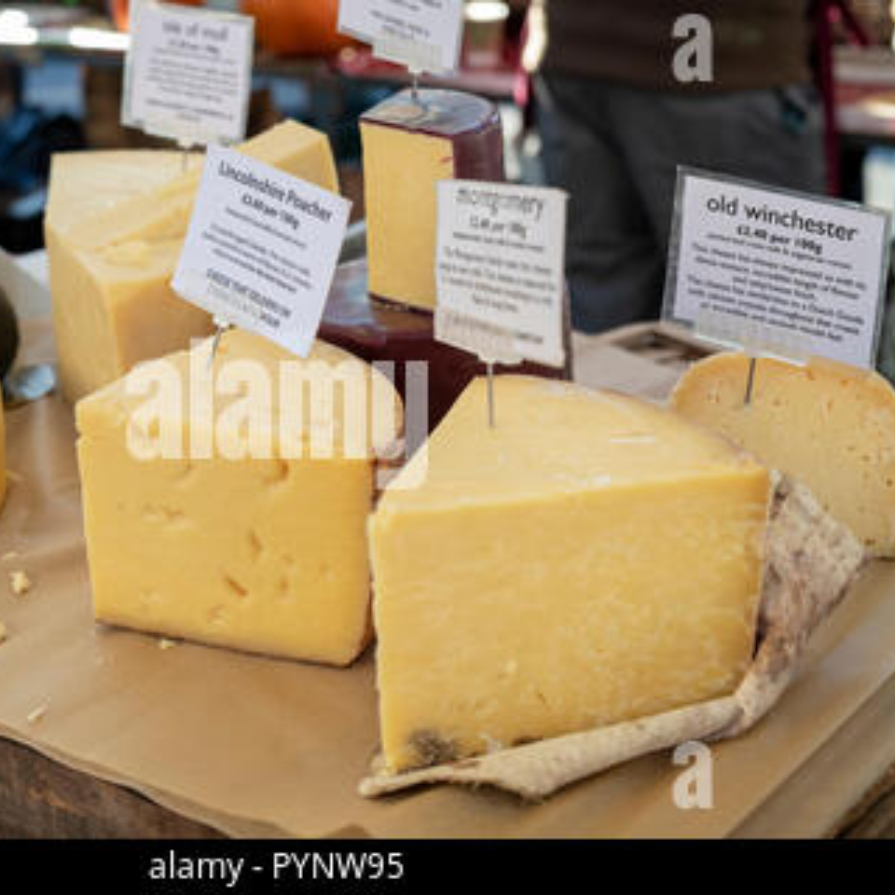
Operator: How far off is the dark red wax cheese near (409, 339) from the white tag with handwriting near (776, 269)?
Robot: about 20.2 centimeters
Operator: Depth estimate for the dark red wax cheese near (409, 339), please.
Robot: about 114.2 centimeters
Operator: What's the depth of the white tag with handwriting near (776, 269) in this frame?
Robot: about 102.7 centimeters
